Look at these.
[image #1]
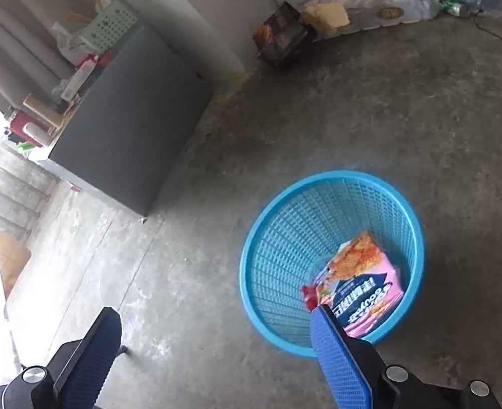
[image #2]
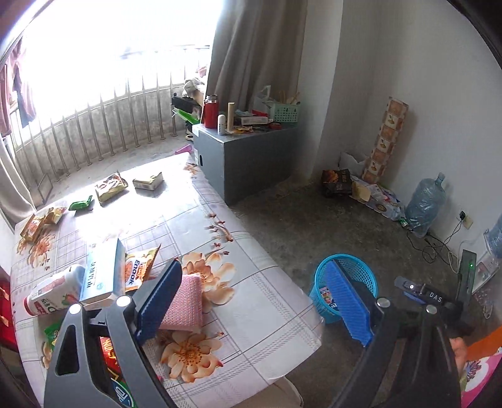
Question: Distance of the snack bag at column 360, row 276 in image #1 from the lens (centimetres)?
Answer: 40.9 cm.

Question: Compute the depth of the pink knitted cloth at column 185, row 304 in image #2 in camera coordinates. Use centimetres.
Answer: 22.1 cm.

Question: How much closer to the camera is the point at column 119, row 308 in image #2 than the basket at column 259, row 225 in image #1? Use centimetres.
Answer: 38.6 cm.

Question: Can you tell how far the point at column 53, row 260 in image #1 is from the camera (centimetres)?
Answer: 128.5 cm.

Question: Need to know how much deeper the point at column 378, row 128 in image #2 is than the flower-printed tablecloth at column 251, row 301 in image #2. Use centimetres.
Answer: 93.1 cm.

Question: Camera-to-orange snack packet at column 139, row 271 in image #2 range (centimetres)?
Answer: 24.1 cm.

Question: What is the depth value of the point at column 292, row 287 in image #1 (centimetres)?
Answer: 50.1 cm.

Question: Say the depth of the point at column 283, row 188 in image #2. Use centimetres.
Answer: 126.7 cm.

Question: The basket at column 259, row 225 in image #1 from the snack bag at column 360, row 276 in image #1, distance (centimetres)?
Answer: 16.2 cm.

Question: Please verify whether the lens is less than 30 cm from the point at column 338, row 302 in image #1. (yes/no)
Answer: No.

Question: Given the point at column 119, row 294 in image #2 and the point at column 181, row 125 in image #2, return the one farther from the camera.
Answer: The point at column 181, row 125 in image #2.

